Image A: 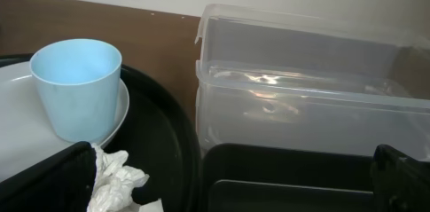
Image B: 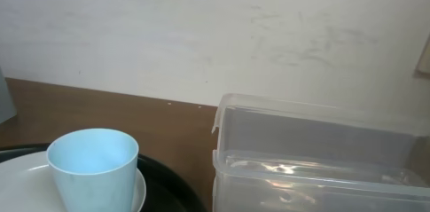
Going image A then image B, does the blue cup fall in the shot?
yes
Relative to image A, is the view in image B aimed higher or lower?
higher
